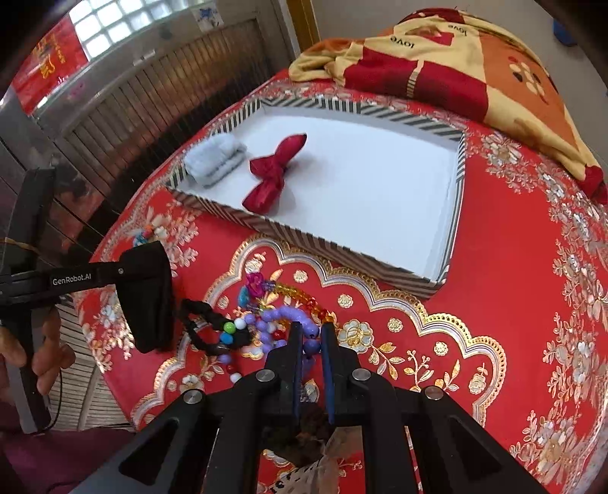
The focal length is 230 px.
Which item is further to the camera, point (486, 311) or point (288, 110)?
point (288, 110)

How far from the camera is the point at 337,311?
18.9 cm

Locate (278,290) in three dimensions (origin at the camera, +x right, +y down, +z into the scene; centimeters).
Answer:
(-2.4, 1.9, 20.5)

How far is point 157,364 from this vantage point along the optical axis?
0.196 meters

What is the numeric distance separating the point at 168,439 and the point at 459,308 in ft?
0.692

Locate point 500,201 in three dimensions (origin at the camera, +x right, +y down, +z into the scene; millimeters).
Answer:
(234, -81, 201)

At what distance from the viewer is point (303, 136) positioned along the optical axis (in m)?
0.230

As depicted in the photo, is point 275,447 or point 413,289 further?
point 413,289

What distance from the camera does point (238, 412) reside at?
0.198ft

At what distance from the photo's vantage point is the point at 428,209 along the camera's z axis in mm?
211

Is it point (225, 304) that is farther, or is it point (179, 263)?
point (179, 263)

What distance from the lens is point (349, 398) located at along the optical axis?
0.071 metres

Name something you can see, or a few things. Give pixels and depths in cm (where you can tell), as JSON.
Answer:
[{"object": "pale cloth roll", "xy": [215, 160], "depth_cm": 26.6}, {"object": "purple bead string", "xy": [278, 317]}, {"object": "red bow", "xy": [276, 173], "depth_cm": 23.5}]

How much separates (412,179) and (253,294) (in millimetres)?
208

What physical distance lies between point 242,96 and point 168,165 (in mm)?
375

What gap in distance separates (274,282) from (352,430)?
0.447 feet

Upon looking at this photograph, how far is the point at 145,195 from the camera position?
1.089 ft

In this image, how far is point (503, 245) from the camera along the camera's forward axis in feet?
0.590
